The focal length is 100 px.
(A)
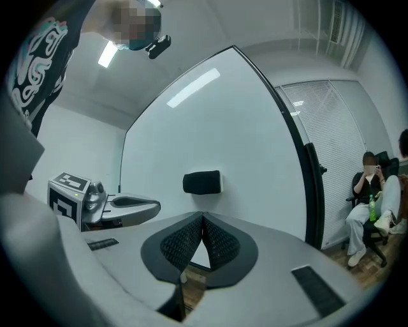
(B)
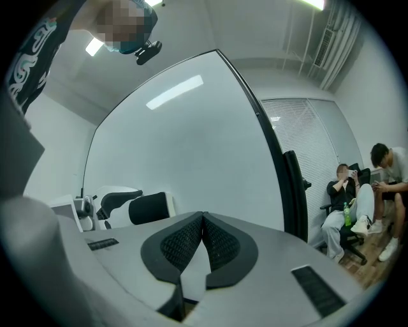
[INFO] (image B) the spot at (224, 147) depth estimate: 16.8 centimeters
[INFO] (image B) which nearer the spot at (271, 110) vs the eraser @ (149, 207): the eraser @ (149, 207)
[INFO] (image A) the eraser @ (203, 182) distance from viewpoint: 21.8 centimeters
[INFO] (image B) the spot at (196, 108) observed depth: 21.4 centimeters
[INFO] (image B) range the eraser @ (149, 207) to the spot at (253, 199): 17.0 centimeters
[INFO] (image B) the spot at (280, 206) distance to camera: 11.6 centimeters
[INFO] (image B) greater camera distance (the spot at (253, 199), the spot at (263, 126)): the spot at (263, 126)
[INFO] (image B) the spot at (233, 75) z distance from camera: 21.2 centimeters
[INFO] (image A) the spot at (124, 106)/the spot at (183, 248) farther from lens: the spot at (124, 106)
